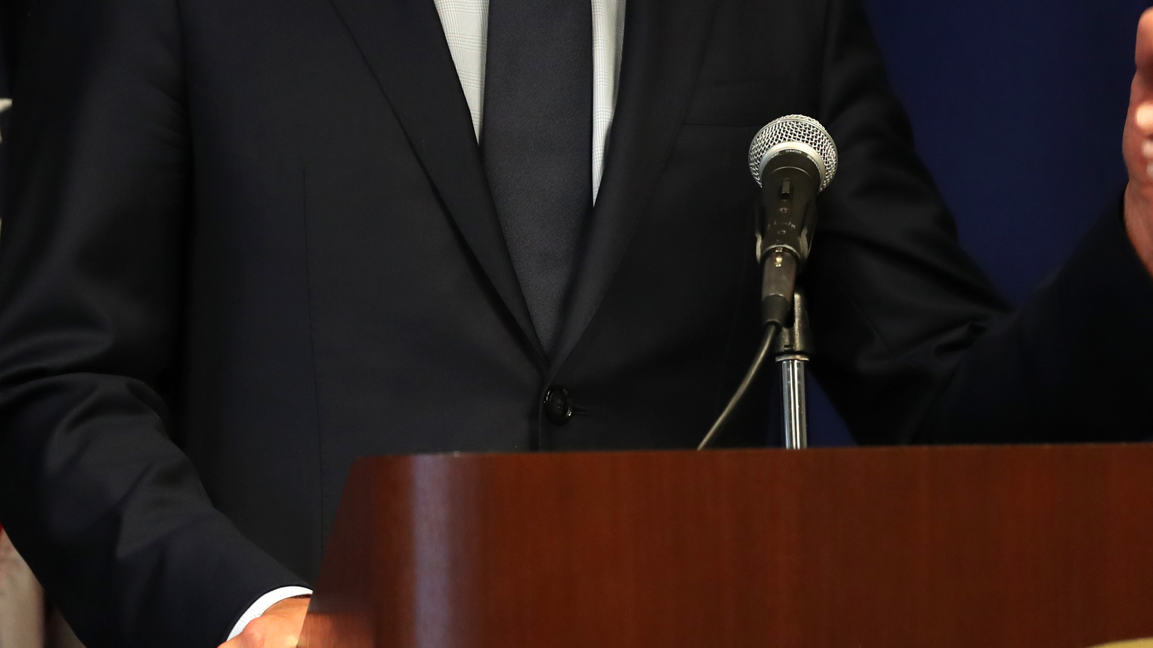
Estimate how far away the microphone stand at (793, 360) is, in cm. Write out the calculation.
Edge pixels: (796, 293), (796, 449)
Actual span across the line of sight ≈ 8.0 cm
Span in the image = 449 - 293 = 156 px
Focal length ≈ 6360 px
Depth = focal length · actual span / span in the image = 6360 · 8.0 / 156 = 326.2 cm
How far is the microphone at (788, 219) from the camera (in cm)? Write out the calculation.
Edge pixels: (769, 121), (788, 325)
Actual span across the line of sight ≈ 10.7 cm
Span in the image = √((788 - 769)² + (325 - 121)²) = 205 px
Depth = focal length · actual span / span in the image = 6360 · 10.7 / 205 = 332.0 cm
